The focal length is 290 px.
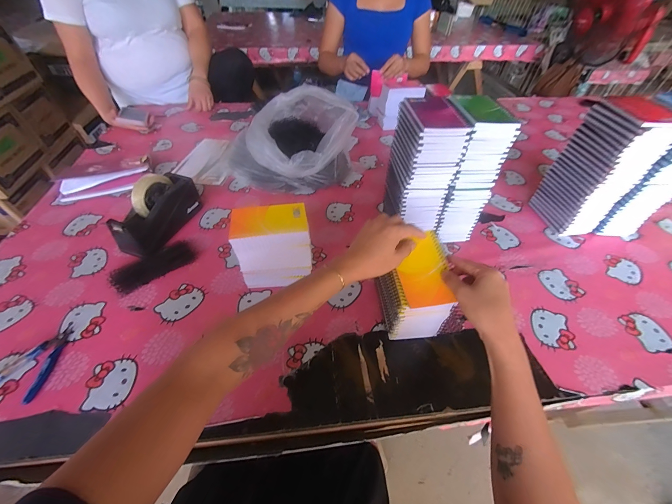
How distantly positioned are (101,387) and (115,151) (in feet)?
2.788

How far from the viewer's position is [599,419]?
1107mm

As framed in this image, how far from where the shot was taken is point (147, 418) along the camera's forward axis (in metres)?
0.251

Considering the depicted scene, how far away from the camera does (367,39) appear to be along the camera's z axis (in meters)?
1.239

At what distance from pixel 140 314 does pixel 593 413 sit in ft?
5.105

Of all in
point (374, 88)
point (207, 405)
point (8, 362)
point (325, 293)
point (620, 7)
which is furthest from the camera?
point (620, 7)

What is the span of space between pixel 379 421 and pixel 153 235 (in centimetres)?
59.9

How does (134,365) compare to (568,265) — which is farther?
(568,265)

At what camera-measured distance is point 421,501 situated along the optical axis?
1.071m

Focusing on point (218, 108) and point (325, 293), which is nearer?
point (325, 293)

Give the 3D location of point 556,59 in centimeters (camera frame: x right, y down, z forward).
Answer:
(153.6, -134.4, 199.1)

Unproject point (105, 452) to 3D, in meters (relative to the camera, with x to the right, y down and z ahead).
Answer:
(-0.181, 0.157, 0.225)

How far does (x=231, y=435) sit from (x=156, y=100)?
1.364 m

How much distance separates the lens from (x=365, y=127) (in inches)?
43.96

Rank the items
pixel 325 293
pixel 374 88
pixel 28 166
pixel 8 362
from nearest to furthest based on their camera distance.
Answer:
1. pixel 325 293
2. pixel 8 362
3. pixel 374 88
4. pixel 28 166

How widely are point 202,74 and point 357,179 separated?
86.9cm

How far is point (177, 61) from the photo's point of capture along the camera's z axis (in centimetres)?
116.9

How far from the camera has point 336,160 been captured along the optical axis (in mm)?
808

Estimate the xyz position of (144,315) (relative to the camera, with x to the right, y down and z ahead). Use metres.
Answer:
(-0.365, 0.122, 0.544)

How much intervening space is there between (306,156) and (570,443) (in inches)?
59.47

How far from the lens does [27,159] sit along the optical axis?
5.422ft

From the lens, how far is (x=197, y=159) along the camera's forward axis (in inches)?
36.40
